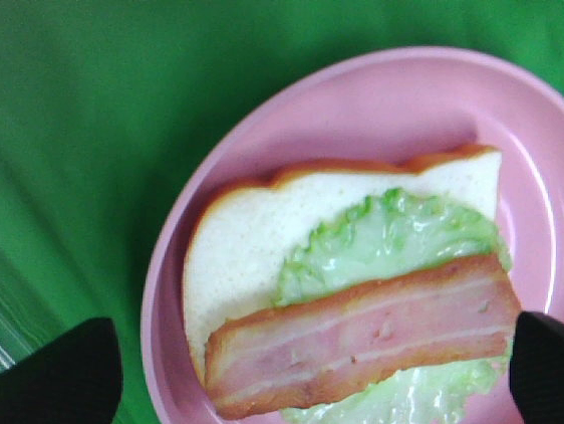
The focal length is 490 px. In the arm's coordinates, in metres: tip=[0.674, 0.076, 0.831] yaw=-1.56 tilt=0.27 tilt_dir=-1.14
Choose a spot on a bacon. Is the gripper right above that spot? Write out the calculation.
Bacon: at (302, 356)
Going straight down, the gripper lands at: (265, 255)
Gap right in the image ≈ 0.014 m
Gap up in the image ≈ -0.040 m
Image right, in the arm's axes = (cos(yaw), sin(yaw)) = (cos(-1.56), sin(-1.56)) = (0.011, -1.000)
Image up, in the arm's axes = (-sin(yaw), cos(yaw)) = (1.000, 0.011)
Move = gap right × image right + gap up × image up = 0.014 × (0.011, -1.000) + (-0.040) × (1.000, 0.011) = (-0.040, -0.014) m
Goal = tip + move = (0.674, 0.076) + (-0.040, -0.014) = (0.634, 0.062) m
Length of the move = √((-0.040)² + (-0.014)²) = 0.042 m
Lined up (within 0.02 m)? 0.042 ≥ 0.02, so no
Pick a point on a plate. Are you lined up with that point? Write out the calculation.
Plate: at (395, 104)
Going straight down, the gripper lands at: (265, 255)
Gap right in the image ≈ 0.055 m
Gap up in the image ≈ 0.055 m
Image right, in the arm's axes = (cos(yaw), sin(yaw)) = (cos(-1.56), sin(-1.56)) = (0.011, -1.000)
Image up, in the arm's axes = (-sin(yaw), cos(yaw)) = (1.000, 0.011)
Move = gap right × image right + gap up × image up = 0.055 × (0.011, -1.000) + 0.055 × (1.000, 0.011) = (0.056, -0.054) m
Goal = tip + move = (0.674, 0.076) + (0.056, -0.054) = (0.730, 0.022) m
Length of the move = √(0.056² + (-0.054)²) = 0.078 m
Lined up (within 0.02 m)? 0.078 ≥ 0.02, so no
